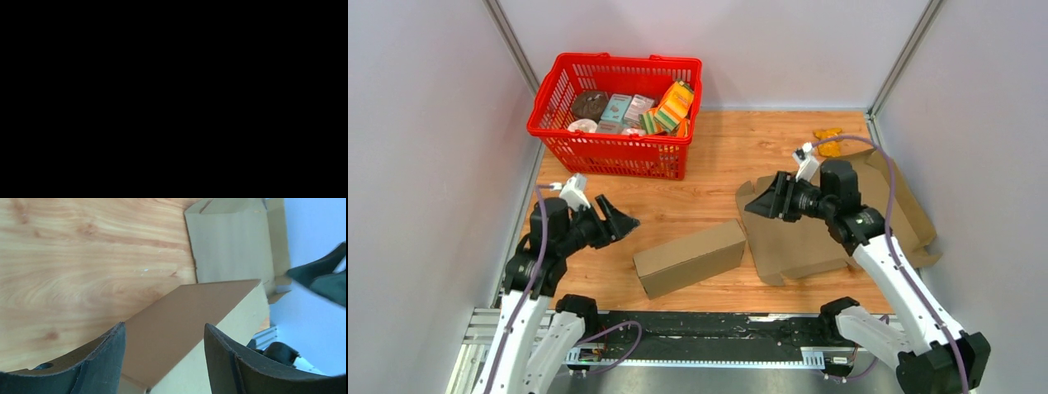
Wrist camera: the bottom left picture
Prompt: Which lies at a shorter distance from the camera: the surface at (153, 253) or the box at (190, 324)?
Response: The box at (190, 324) is closer to the camera.

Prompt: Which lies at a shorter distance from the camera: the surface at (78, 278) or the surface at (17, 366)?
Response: The surface at (17, 366) is closer to the camera.

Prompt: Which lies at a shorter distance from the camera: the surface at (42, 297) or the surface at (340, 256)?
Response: The surface at (42, 297) is closer to the camera.

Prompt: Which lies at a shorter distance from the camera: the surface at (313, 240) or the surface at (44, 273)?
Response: The surface at (44, 273) is closer to the camera.

